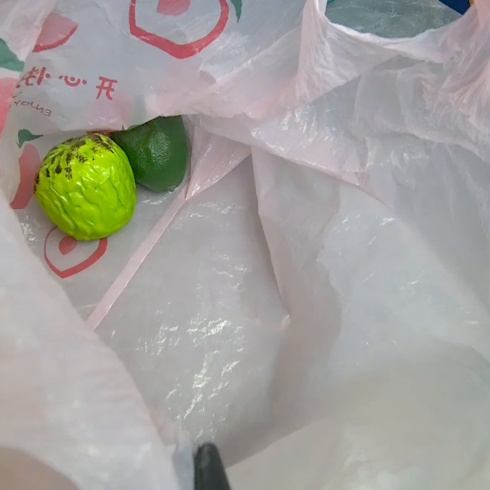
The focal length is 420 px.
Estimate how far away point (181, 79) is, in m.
0.261
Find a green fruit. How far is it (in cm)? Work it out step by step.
Pixel: (86, 193)
Edge pixels: (44, 209), (130, 166)
Size in pixels = sqrt((130 - 44)**2 + (209 - 166)**2) = 96 px
Physical size ~ 6.6 cm
Distance from the camera = focal length * physical size / size in pixels = 420 * 6.6 / 96 = 28.9 cm
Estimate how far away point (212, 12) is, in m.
0.233
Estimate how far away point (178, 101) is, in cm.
27.1
